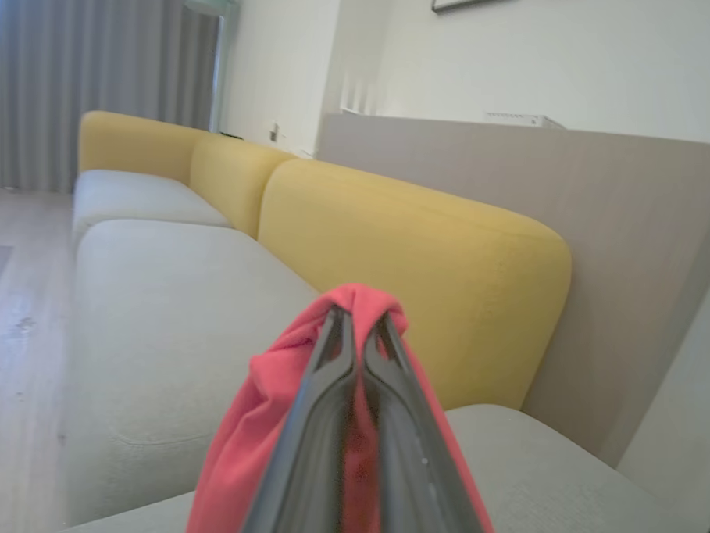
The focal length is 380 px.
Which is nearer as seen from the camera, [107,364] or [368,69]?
[107,364]

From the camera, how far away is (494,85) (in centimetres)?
134.1

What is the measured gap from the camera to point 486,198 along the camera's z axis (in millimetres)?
1056

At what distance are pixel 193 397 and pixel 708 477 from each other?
113.2 cm

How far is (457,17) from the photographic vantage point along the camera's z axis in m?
1.48

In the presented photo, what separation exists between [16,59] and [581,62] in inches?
129.62

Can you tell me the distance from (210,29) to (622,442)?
3618 millimetres

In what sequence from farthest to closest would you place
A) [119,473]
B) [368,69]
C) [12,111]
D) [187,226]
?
[12,111]
[368,69]
[187,226]
[119,473]

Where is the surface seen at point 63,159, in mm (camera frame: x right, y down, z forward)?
(-2132, -788, 2770)

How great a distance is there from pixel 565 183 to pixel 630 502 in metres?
0.66

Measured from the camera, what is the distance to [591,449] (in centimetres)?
80.2

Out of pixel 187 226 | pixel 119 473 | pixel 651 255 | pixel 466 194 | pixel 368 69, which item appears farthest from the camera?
pixel 368 69

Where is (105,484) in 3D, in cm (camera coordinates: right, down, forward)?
(-30.8, 27.0, 45.0)

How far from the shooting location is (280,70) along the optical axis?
2135 millimetres

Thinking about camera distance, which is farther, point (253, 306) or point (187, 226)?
point (187, 226)

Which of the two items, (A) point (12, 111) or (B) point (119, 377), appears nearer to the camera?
(B) point (119, 377)

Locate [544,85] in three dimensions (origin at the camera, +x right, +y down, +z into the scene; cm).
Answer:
(59.1, -56.6, 119.9)

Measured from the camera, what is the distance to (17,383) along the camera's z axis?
0.93 m

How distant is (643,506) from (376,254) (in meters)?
0.67

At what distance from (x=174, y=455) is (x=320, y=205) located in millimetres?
832

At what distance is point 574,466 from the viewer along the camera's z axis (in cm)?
53.2

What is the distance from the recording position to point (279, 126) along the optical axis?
213.8cm

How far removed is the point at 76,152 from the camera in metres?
2.80
